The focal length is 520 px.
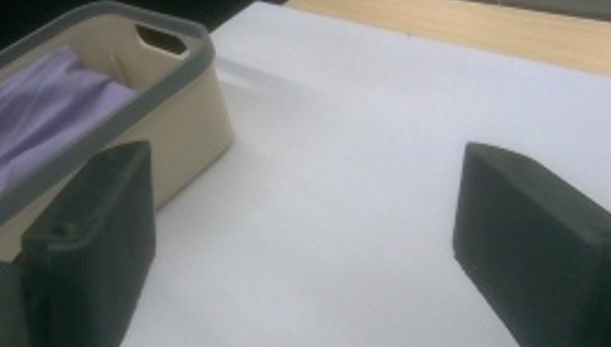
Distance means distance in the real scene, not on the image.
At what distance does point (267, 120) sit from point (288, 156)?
0.050 metres

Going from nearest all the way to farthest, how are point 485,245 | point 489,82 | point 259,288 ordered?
1. point 485,245
2. point 259,288
3. point 489,82

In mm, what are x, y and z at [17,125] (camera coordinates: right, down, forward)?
(-233, -38, 400)

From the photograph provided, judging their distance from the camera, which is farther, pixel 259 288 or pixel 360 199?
pixel 360 199

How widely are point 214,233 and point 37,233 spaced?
0.901ft

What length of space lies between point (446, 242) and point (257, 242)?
11.1 centimetres

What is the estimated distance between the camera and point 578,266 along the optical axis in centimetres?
7.2

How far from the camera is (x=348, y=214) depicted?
326 mm

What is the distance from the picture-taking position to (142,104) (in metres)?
0.311

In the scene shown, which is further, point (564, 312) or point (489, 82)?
point (489, 82)

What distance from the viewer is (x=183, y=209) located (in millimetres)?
359

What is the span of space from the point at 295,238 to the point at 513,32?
283 mm

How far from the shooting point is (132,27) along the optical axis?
433mm

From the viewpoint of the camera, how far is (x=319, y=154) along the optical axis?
1.214ft

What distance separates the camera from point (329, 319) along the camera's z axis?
0.278 m

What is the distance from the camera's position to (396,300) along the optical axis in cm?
27.9

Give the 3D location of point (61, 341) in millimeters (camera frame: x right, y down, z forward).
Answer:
(-32, 22, 67)

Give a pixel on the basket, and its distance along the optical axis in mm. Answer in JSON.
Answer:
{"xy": [111, 34], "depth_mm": 453}

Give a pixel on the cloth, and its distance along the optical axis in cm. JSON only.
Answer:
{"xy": [13, 135], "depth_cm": 39.9}
